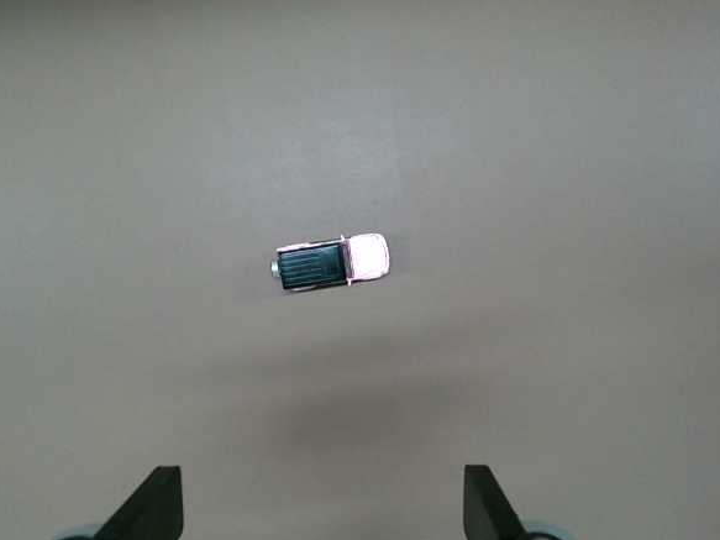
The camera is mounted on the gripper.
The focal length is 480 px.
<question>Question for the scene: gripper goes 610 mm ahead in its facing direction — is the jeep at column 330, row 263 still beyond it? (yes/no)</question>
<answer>No.</answer>
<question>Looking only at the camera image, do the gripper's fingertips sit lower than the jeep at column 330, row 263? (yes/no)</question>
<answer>Yes.</answer>
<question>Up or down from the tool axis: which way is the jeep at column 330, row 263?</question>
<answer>Up.</answer>
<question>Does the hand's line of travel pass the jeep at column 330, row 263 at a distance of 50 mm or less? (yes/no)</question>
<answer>No.</answer>
